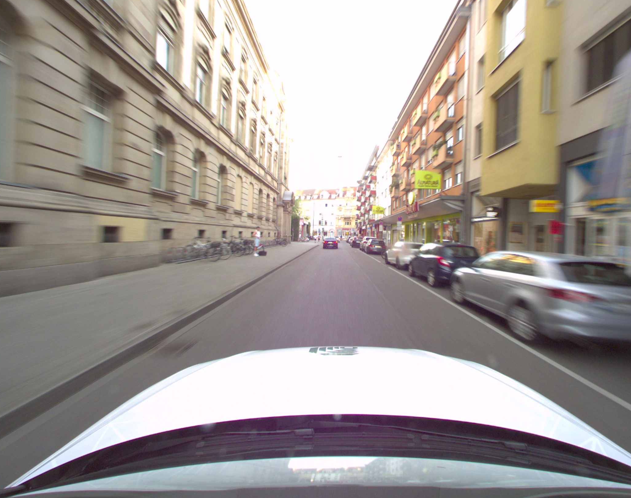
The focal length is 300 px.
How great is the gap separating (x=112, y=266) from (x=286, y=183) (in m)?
34.5

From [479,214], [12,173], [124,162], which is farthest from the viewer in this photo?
[479,214]

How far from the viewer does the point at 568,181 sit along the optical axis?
9.61 m

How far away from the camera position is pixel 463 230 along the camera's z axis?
17.4 m

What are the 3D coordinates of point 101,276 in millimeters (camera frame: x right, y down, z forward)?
(-5919, 747, 8595)

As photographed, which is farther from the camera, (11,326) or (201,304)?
(201,304)

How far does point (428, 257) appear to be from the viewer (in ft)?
32.7

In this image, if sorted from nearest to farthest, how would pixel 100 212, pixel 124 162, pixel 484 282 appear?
1. pixel 484 282
2. pixel 100 212
3. pixel 124 162

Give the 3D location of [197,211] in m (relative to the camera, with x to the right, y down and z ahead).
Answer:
(-6.39, -2.07, 16.53)

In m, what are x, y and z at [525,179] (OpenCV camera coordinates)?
(7.61, -2.49, 10.25)

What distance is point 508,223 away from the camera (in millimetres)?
13412

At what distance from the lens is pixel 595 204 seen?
28.1 feet

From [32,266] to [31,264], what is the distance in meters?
0.09

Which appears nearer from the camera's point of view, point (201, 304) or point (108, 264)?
point (201, 304)

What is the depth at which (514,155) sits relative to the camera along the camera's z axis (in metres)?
10.9

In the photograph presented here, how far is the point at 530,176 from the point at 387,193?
1424 inches

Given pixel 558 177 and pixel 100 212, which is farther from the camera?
pixel 558 177

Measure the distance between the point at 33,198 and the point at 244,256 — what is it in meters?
11.0

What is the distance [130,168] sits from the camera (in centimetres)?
1000

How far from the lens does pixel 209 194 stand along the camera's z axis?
17.9 m

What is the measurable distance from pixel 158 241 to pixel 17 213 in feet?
17.1

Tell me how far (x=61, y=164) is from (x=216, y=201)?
37.8ft

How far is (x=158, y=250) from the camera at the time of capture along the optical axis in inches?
448
